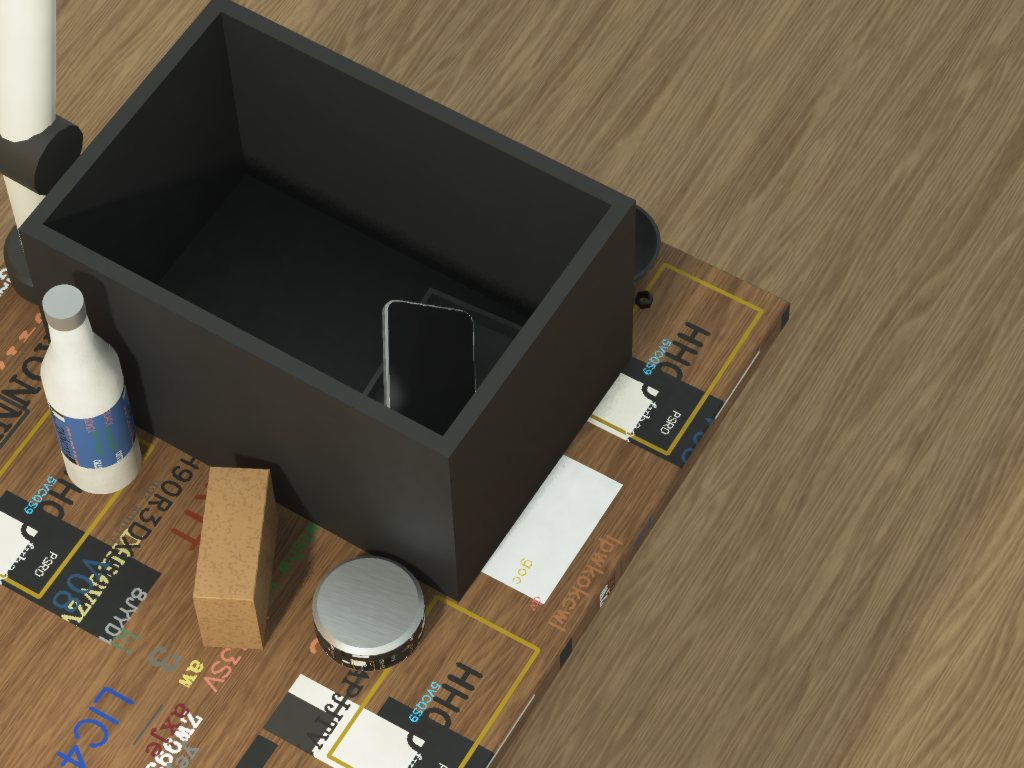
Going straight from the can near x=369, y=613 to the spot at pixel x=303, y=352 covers 0.26 m.
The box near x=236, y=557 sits 2.35 m from the camera.
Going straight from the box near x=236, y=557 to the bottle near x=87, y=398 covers 0.16 m.
